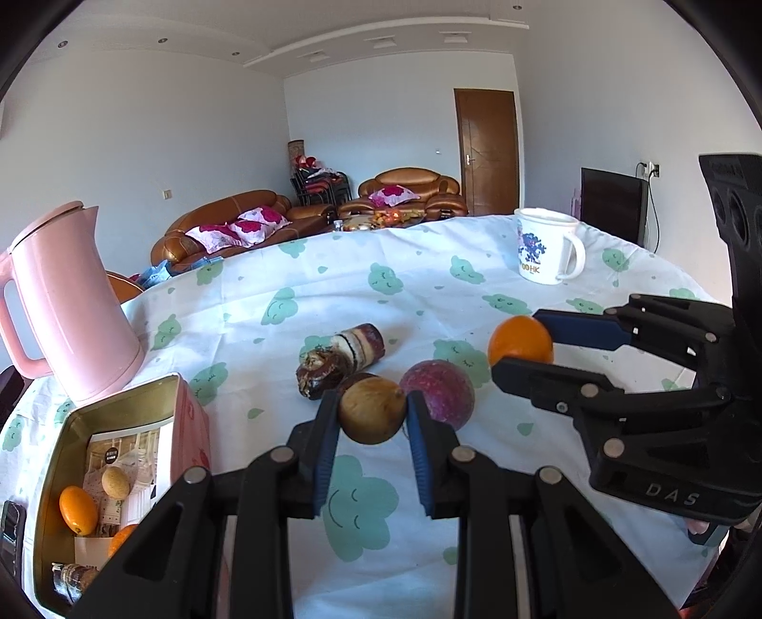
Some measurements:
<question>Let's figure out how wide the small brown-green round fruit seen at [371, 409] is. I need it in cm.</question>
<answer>2.6cm.</answer>
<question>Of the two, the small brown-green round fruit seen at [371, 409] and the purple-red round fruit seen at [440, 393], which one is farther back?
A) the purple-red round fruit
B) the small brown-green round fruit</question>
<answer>A)</answer>
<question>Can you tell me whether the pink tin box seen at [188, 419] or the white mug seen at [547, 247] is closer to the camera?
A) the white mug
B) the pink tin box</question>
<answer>B)</answer>
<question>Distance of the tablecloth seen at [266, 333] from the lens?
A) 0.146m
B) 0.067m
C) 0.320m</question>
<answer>C)</answer>
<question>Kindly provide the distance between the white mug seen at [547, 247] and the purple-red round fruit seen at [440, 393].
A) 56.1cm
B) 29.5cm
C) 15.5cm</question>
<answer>B)</answer>
